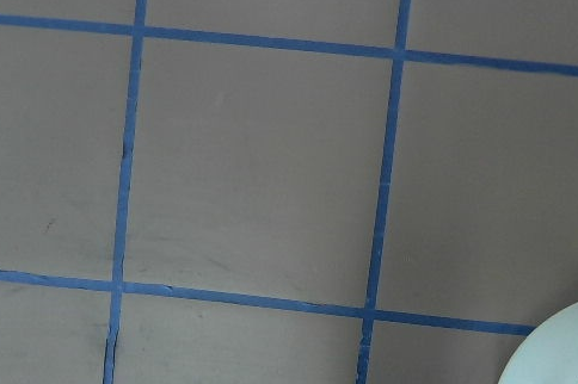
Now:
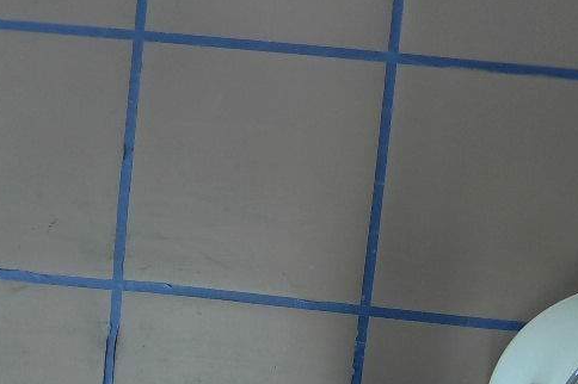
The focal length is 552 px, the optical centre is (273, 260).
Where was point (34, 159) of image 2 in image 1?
[31, 158]
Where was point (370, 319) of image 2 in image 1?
[375, 322]
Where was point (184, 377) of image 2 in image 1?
[185, 380]
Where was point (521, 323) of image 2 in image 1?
[529, 328]
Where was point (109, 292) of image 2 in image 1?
[108, 294]
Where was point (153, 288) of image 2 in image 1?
[153, 289]
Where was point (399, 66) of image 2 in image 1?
[406, 63]
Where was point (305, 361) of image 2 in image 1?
[307, 365]
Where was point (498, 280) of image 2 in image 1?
[506, 284]
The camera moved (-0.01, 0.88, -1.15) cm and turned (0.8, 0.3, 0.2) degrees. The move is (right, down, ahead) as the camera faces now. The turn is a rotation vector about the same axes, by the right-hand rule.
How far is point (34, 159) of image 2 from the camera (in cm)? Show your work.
Match in image 1: (31, 158)
Lens distortion: small
With the camera's turn undone = (31, 158) rotated by (-0.8, -0.3, -0.2) degrees = (28, 167)
Disparity in y = 167 - 159 = 8 px, too small to triangulate
Depth ~ 53.7 cm
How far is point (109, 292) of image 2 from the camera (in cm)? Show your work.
Match in image 1: (108, 294)
Lens distortion: small
With the camera's turn undone = (108, 294) rotated by (-0.8, -0.3, -0.2) degrees = (105, 302)
Disparity in y = 302 - 292 = 10 px
Pixels from centre = 302 - 260 = 42 px
Depth = (focal length * move down - pixels from centre * move ahead) / disparity = (552 * 0.88 - 42 * (-1.15)) / 10 = (485.76 - (-48.3)) / 10 = 534.06 / 10 = 53.4 cm
